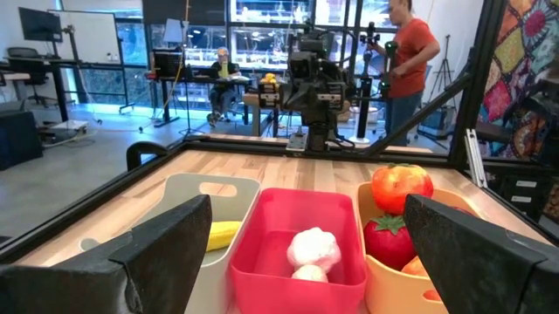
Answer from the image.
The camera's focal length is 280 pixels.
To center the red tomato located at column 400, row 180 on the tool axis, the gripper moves 5 inches right and 3 inches down.
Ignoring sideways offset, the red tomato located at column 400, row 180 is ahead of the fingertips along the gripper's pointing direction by 8 inches.
